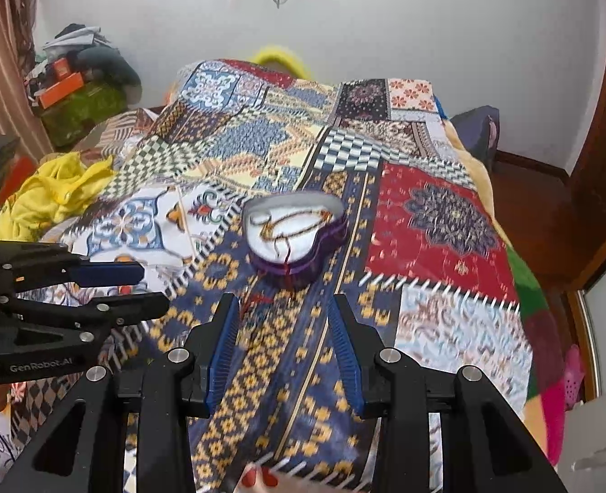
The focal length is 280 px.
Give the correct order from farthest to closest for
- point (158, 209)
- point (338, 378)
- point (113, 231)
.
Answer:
point (158, 209) → point (113, 231) → point (338, 378)

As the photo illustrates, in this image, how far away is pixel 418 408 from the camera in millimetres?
59

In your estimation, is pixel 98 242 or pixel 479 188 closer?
pixel 98 242

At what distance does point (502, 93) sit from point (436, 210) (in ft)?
4.891

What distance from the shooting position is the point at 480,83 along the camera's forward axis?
1.085 m

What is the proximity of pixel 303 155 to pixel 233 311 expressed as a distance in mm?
297

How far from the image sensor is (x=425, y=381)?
2.85 inches

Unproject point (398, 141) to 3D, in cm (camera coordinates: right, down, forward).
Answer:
(19.9, -21.3, 52.6)

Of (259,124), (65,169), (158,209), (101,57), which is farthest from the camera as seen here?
(101,57)

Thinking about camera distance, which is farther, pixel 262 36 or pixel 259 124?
pixel 262 36

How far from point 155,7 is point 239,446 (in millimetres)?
1804

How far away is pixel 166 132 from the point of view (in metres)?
0.522

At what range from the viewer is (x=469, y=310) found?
0.629 feet

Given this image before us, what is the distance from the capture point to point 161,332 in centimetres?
19.6

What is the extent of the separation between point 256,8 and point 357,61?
0.577 metres

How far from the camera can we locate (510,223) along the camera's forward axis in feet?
3.572

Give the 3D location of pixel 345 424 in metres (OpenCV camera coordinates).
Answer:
(0.029, 0.110, 0.148)

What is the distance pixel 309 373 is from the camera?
0.579ft

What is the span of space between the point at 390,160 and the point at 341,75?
1150 mm

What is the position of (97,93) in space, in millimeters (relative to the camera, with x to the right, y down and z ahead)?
(-1180, -885, 1122)

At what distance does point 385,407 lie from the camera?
0.067 metres

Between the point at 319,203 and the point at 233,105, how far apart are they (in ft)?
1.535

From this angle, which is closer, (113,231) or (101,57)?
(113,231)
